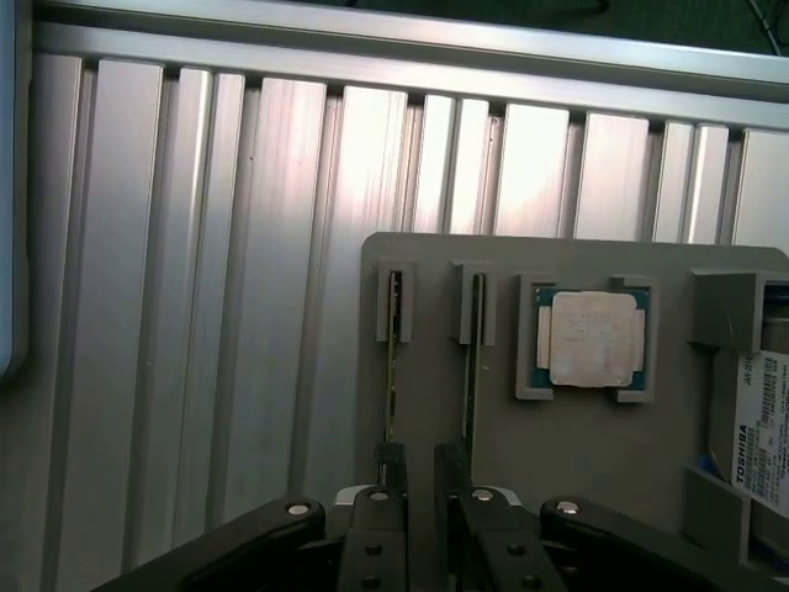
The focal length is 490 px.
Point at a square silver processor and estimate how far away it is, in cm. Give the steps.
Location: (589, 333)
Edge pixels: (538, 339), (644, 339)
Span in pixels = 644 − 538 = 106 px
Real span ≈ 4.9 cm
Distance = focal length × real span / span in pixels = 490 × 4.9 / 106 = 22.7 cm
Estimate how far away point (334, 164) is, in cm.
23.9
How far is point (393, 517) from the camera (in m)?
0.097
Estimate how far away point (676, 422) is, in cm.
23.2
